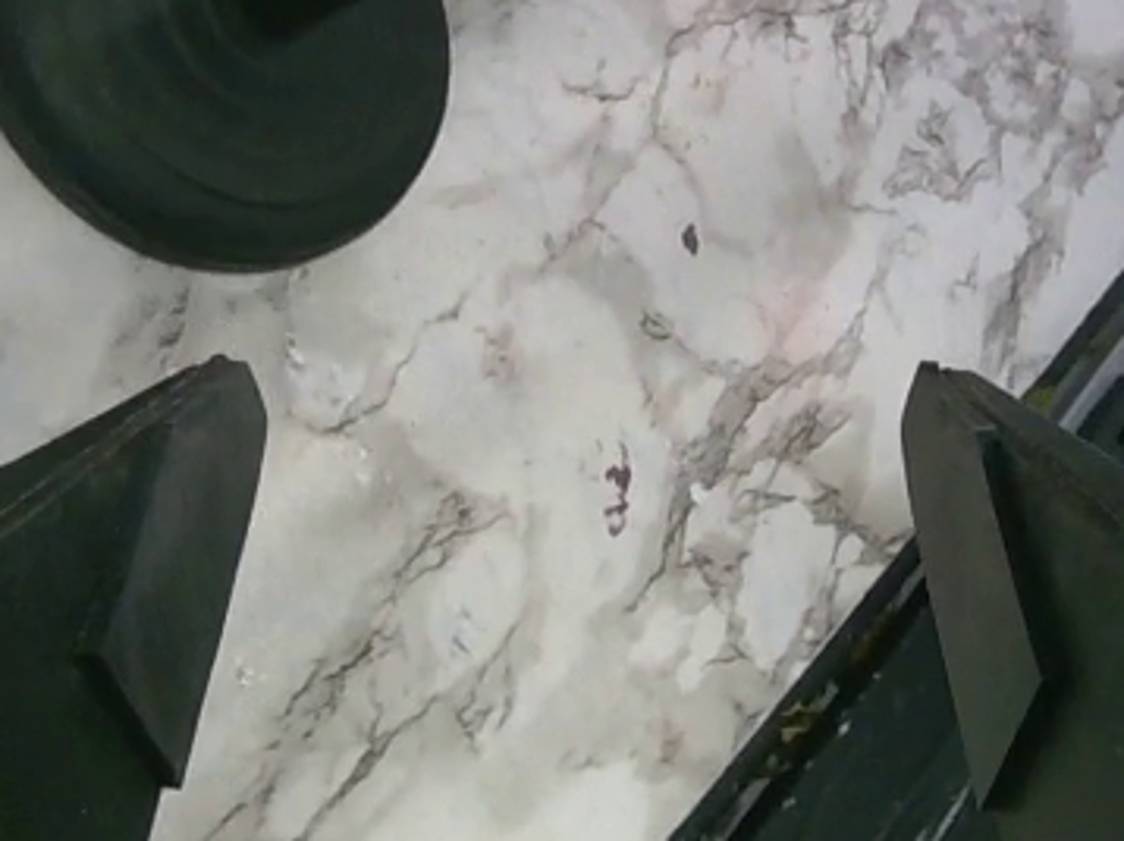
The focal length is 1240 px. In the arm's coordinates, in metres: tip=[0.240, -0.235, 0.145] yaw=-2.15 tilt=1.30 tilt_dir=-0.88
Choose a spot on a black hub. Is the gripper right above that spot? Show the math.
Black hub: pixel (230, 149)
Where the gripper would land: (97, 477)
Offset right in the image ≈ 0.014 m
Offset up in the image ≈ 0.068 m
Image right, in the arm's axes = (cos(yaw), sin(yaw)) = (cos(-2.15), sin(-2.15)) = (-0.547, -0.837)
Image up, in the arm's axes = (-sin(yaw), cos(yaw)) = (0.837, -0.547)
Move = offset right · image right + offset up · image up = 0.014 · (-0.547, -0.837) + 0.068 · (0.837, -0.547) = (0.049, -0.049) m
Target = tip + move = (0.240, -0.235) + (0.049, -0.049) = (0.289, -0.284) m
Length of the move = √(0.049² + (-0.049)²) = 0.069 m
Lined up (within 0.02 m)? 0.069 ≥ 0.02, so no
